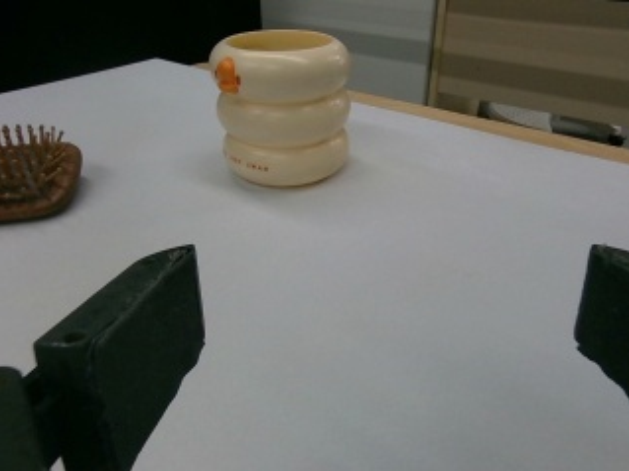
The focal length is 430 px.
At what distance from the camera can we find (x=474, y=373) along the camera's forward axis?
188mm

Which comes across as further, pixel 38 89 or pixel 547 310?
pixel 38 89

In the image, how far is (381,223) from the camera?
0.292 m

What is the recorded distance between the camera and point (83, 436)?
0.212 feet

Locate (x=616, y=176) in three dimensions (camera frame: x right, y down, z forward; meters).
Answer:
(0.251, -0.049, 0.335)

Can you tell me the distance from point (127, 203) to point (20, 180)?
67 millimetres

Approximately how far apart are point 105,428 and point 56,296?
212mm

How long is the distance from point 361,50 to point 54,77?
99.9 centimetres

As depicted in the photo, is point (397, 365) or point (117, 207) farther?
point (117, 207)

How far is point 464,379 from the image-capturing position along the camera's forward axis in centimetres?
18.6

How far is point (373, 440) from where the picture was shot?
16.6cm

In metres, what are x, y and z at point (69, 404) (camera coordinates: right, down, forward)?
(-0.035, 0.024, 0.063)

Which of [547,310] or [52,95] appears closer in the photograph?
[547,310]

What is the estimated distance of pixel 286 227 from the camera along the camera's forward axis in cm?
29.2

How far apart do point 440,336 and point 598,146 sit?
1.184 ft

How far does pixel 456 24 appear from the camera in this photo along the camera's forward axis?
134.6cm

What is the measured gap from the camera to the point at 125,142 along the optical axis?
0.421m

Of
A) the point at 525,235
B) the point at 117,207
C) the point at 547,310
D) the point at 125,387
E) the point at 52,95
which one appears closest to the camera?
the point at 125,387

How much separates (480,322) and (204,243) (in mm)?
173

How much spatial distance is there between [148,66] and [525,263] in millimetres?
619

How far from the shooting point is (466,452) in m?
0.160

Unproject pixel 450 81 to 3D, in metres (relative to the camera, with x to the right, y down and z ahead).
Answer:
(0.475, -0.536, 1.455)

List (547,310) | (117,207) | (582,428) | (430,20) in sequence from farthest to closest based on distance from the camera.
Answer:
(430,20), (117,207), (547,310), (582,428)
